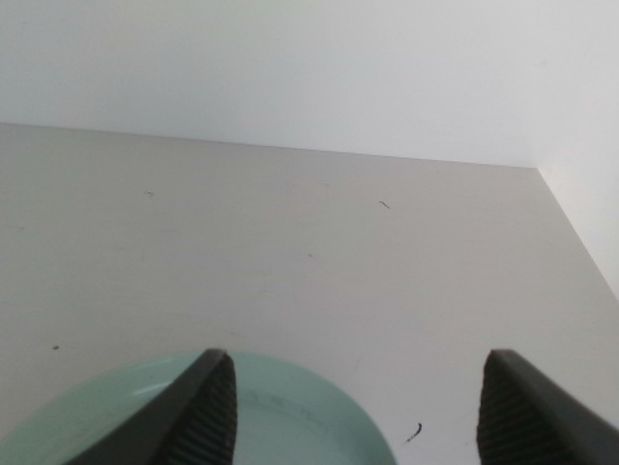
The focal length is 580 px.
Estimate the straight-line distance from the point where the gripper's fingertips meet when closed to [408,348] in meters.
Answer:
0.259

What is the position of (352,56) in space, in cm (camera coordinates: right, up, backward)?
(4.2, 17.1, -56.7)

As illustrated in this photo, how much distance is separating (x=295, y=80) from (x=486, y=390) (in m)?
0.508

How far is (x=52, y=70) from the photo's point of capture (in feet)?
1.984

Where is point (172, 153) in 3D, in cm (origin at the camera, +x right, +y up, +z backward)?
(-13.9, 8.0, -59.9)

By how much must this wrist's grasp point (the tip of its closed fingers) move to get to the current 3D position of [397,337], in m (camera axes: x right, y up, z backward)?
(0.046, -0.037, -0.259)

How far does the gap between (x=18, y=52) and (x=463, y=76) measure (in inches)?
17.47

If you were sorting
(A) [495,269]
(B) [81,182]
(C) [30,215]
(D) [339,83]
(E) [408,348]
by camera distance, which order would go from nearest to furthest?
(E) [408,348]
(A) [495,269]
(C) [30,215]
(B) [81,182]
(D) [339,83]

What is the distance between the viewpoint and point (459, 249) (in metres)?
0.472

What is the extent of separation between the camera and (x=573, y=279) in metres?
0.442

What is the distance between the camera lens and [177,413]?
0.087 m

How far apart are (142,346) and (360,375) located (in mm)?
134

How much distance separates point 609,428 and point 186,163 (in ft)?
1.756

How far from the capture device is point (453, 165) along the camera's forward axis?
61.2cm

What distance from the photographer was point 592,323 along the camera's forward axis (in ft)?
1.301

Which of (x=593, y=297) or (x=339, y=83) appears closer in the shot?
(x=593, y=297)

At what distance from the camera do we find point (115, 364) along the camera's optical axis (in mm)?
348

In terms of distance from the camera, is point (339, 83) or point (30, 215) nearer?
point (30, 215)

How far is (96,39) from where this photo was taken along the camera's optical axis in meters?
0.583

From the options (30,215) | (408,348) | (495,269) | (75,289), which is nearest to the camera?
(408,348)

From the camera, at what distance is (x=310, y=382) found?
31.7 cm

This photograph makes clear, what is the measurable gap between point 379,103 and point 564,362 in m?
0.322

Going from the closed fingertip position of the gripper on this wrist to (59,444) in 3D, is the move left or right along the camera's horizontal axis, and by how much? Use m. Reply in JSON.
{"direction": "left", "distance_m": 0.131}

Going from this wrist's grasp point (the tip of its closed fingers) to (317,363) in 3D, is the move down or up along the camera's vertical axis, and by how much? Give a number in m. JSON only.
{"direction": "down", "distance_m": 0.048}

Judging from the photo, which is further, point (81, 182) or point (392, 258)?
point (81, 182)

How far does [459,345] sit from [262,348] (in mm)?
126

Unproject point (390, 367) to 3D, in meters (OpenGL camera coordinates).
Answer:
(0.049, -0.082, -0.354)
